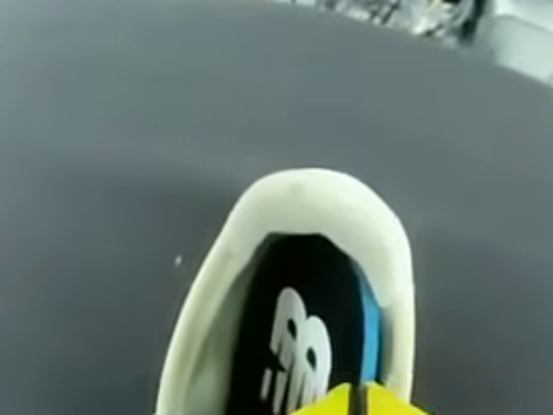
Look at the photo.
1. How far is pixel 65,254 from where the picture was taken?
The camera is separated from pixel 65,254 by 0.218 meters.
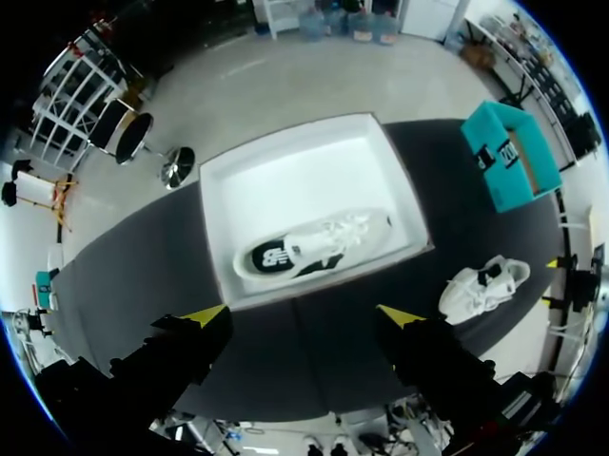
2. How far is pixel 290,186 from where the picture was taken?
The camera is separated from pixel 290,186 by 0.428 meters.
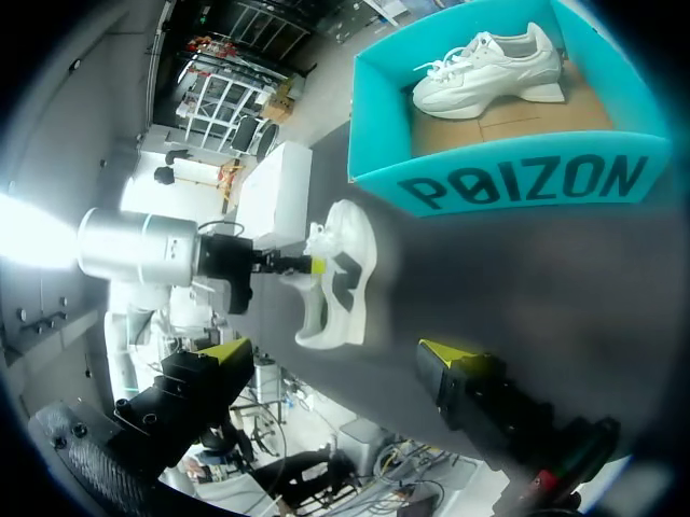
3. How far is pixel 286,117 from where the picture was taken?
The camera is separated from pixel 286,117 by 2.850 meters.
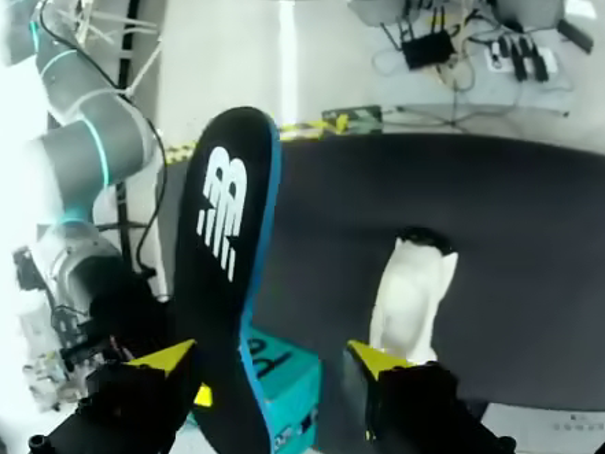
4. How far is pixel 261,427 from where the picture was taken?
The camera is separated from pixel 261,427 by 0.135 meters.
